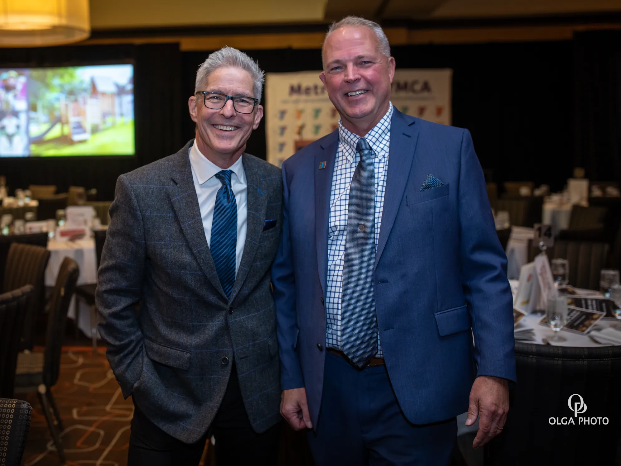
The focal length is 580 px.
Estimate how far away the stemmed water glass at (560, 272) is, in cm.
298.0
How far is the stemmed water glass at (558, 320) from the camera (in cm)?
236.7
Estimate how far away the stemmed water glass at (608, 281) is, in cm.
292.8
